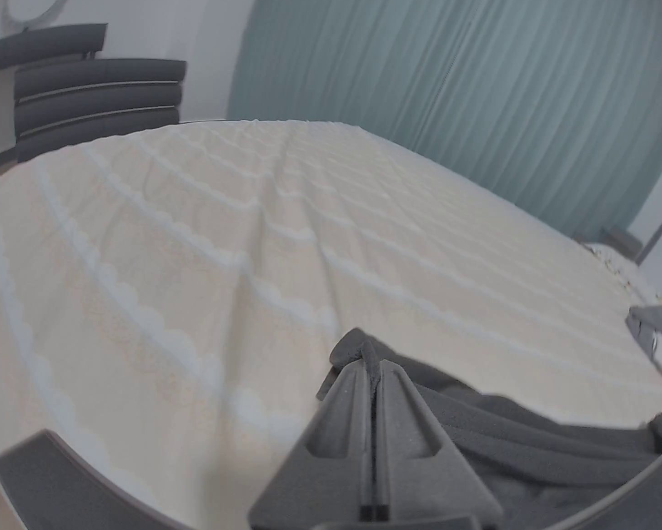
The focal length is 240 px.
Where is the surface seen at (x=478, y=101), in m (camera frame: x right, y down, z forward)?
(0.839, -0.964, 1.015)

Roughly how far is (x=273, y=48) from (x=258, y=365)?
213.3 cm

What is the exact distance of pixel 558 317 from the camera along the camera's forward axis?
0.850 ft

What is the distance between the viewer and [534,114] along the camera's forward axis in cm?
89.1

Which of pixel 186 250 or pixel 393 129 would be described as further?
pixel 393 129

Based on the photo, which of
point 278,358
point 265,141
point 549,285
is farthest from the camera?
point 265,141

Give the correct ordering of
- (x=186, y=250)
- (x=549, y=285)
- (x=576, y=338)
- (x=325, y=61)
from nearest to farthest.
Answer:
1. (x=186, y=250)
2. (x=576, y=338)
3. (x=549, y=285)
4. (x=325, y=61)

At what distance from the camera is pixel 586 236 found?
1087 mm

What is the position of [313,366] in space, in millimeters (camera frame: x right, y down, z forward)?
(-12, 64, 145)

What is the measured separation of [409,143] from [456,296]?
141.1 cm

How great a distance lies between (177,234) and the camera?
7.68 inches

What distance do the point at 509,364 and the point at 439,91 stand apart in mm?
1533

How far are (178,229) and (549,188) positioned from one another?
1.805 meters

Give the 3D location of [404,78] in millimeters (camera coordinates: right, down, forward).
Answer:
(417, -1149, 1140)

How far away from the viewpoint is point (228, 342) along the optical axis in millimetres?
138

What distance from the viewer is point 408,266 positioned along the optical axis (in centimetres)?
25.6

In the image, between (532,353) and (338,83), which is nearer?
(532,353)

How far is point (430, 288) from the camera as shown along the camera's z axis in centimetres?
23.6

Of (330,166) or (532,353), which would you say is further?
(330,166)

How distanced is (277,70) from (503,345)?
6.900 ft

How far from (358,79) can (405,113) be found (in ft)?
1.303

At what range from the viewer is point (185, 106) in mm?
1513

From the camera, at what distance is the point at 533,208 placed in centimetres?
117.6
